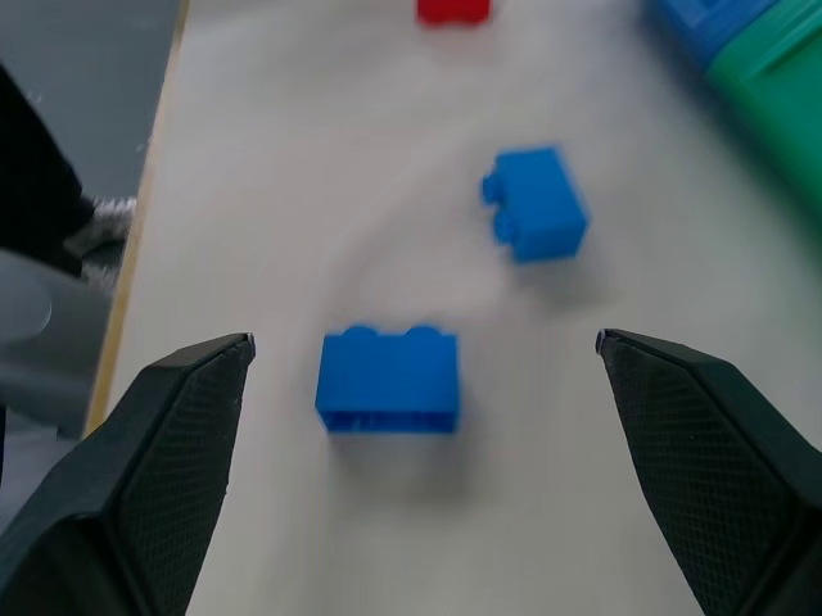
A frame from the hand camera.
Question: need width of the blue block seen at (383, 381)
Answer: approx. 3.2 cm

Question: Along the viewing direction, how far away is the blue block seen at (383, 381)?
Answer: approx. 11.8 cm

